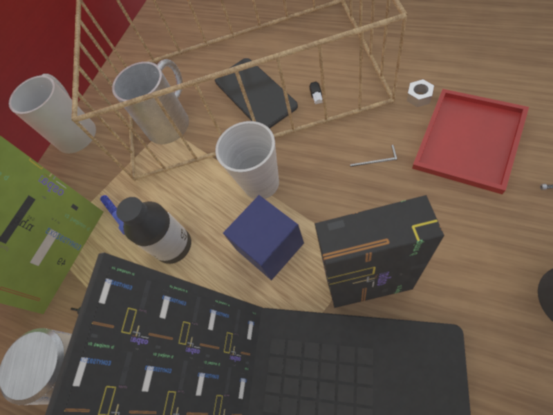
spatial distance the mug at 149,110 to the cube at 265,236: 25.8 cm
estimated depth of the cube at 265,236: 42.4 cm
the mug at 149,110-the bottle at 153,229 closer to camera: the bottle
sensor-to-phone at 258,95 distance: 59.4 cm
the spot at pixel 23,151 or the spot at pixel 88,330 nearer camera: the spot at pixel 88,330
